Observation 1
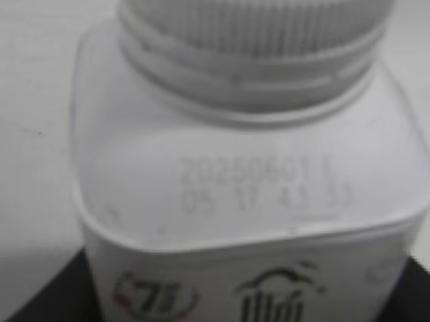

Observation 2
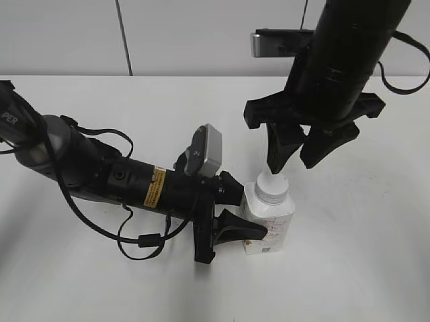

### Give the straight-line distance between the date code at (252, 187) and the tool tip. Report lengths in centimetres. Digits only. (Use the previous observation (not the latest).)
5.3

